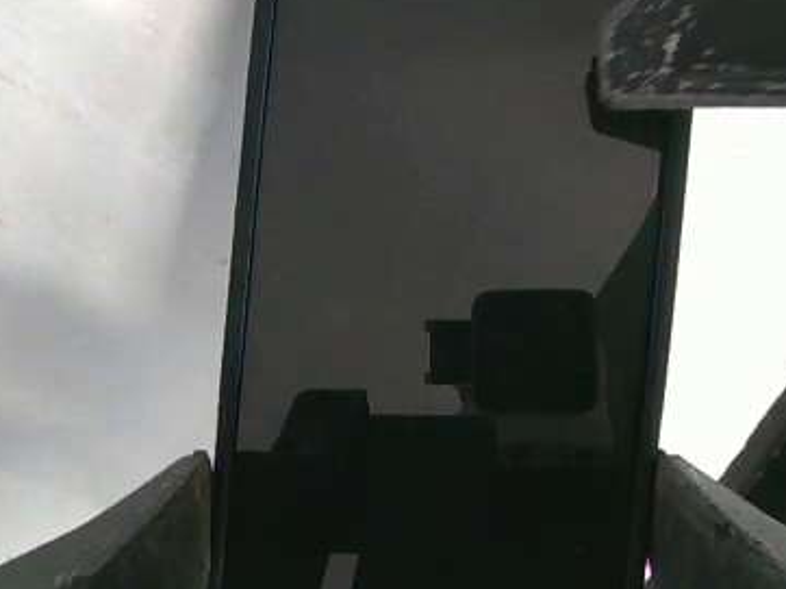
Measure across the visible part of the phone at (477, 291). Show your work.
Real size ≈ 7.2 cm
Edges: (234, 269), (670, 310)
Size in the image = √((670 - 234)² + (310 - 269)²) = 438 px
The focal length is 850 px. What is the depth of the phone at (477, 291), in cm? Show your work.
Depth = focal length · real size / size in the image = 850 · 7.2 / 438 = 14.0 cm
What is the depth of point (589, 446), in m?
0.140
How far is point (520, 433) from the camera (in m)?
0.140
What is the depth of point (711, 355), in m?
0.240
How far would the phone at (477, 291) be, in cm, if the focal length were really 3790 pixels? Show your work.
Depth = focal length · real size / size in the image = 3790 · 7.2 / 438 = 62.3 cm
